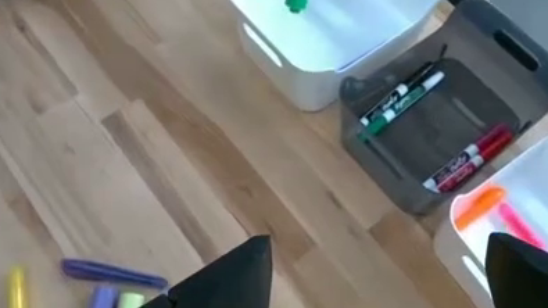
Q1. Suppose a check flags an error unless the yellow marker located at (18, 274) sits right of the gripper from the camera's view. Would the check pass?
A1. no

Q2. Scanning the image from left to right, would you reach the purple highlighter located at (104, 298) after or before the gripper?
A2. before

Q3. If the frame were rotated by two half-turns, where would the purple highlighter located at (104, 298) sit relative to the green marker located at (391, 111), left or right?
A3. left

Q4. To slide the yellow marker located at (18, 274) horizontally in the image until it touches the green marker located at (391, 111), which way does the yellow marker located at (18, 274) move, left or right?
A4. right

